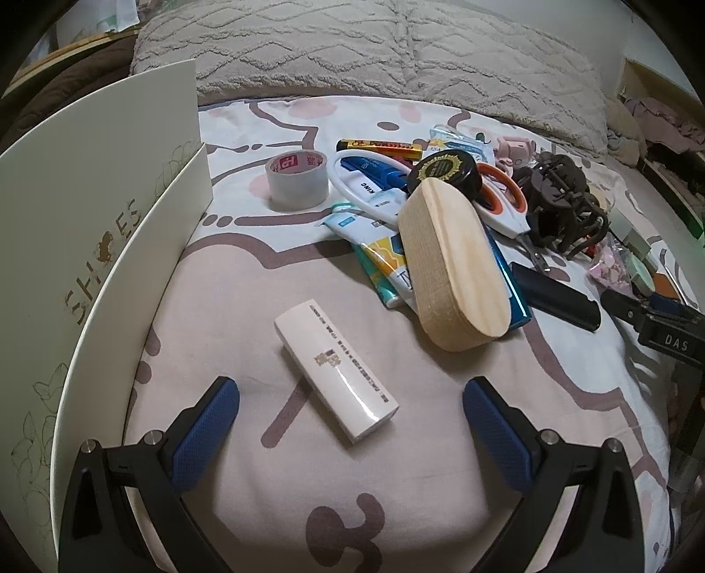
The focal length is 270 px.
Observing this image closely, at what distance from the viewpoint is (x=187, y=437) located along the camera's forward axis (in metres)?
0.065

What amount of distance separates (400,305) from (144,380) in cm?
13.1

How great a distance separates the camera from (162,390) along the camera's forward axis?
9.7 centimetres

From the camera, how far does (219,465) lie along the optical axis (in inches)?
3.18

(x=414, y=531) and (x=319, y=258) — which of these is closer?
(x=414, y=531)

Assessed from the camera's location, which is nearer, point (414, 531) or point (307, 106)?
point (414, 531)

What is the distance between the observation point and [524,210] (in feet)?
0.522

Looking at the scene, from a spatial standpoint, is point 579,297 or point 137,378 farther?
point 579,297

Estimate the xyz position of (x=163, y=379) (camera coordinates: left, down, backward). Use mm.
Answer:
(86, 35, -100)

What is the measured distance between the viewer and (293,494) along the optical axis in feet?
0.254

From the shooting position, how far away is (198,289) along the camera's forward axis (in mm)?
132

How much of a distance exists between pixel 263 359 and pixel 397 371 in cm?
5.7

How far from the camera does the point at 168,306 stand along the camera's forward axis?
12.5 centimetres

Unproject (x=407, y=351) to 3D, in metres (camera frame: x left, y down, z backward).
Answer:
(-0.025, 0.021, -0.115)

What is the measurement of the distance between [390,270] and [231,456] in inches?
4.10

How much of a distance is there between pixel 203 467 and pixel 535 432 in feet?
0.353

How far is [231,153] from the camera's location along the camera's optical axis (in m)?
0.229

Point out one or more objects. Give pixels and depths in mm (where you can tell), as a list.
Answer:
- wooden oval block (454,265): 101 mm
- tape roll (298,179): 157 mm
- white rectangular box (335,369): 90 mm
- white shoe-box lid (88,247)
